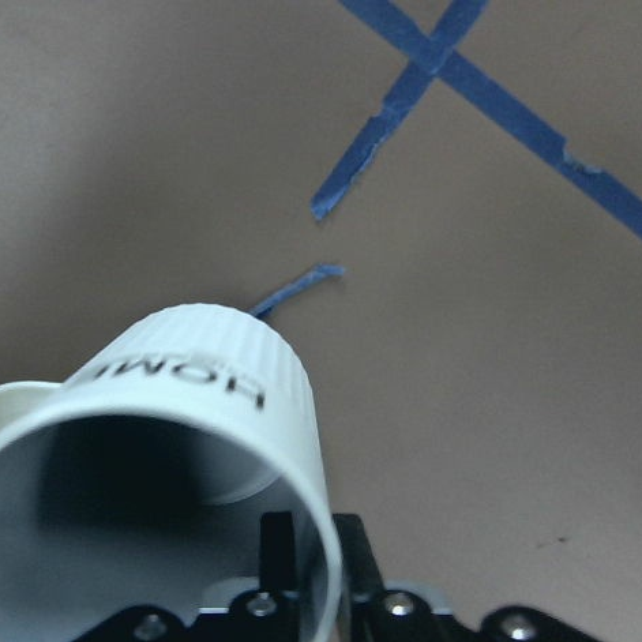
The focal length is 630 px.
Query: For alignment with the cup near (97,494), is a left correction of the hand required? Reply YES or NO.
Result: YES
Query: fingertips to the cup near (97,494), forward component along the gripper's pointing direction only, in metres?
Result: 0.038 m
